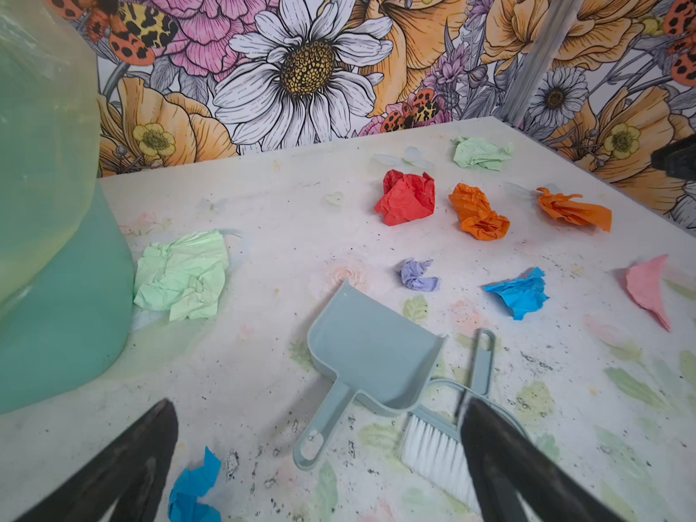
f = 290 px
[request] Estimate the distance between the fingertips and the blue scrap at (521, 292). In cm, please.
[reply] about 35.5cm
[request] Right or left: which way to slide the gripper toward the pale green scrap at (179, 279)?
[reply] left
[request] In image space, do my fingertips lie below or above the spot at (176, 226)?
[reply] below
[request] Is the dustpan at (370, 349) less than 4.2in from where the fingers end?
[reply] no
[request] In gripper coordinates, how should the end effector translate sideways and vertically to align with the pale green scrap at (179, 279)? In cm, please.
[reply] left by 15.8cm; down by 9.0cm
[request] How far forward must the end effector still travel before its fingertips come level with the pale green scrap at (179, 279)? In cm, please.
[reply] about 22.8cm
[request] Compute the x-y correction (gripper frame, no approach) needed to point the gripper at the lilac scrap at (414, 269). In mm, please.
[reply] right by 117mm; down by 89mm
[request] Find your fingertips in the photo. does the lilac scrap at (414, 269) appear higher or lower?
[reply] higher
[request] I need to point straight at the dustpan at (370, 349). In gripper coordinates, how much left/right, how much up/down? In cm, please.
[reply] right by 5.6cm; down by 14.1cm
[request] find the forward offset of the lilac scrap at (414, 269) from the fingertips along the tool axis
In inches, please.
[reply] about 9.7in
